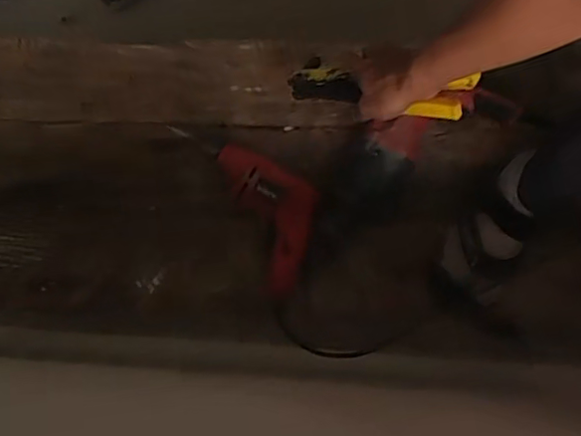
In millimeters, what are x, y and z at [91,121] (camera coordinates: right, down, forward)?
(-318, -153, 889)

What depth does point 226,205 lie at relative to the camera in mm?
874

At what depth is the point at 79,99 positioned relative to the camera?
888 millimetres

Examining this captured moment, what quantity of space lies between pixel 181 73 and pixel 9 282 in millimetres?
423

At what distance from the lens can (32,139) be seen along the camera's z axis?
88.5 cm

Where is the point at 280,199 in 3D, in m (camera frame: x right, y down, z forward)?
(-0.015, -0.026, 0.803)

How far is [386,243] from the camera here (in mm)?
800

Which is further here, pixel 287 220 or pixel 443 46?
pixel 287 220

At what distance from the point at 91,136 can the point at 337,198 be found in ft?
1.330

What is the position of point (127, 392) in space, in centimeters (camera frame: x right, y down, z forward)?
(-20.5, 22.1, 70.9)

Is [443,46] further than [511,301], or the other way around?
[511,301]

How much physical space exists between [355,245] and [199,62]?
40.1 centimetres

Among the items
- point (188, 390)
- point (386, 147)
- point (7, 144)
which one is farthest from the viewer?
point (7, 144)

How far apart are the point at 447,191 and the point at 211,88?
40.7cm

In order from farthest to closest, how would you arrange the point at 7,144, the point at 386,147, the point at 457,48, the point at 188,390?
the point at 7,144 > the point at 386,147 > the point at 188,390 > the point at 457,48

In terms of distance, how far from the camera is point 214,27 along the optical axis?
1.751 m

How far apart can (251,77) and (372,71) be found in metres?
0.328

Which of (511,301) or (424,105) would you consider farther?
(511,301)

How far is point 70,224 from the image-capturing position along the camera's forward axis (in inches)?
33.89

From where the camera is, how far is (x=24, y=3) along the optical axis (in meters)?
1.656

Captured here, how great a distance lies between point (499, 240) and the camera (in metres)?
0.798

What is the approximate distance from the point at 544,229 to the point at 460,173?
0.451ft

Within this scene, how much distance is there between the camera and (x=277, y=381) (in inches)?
31.47
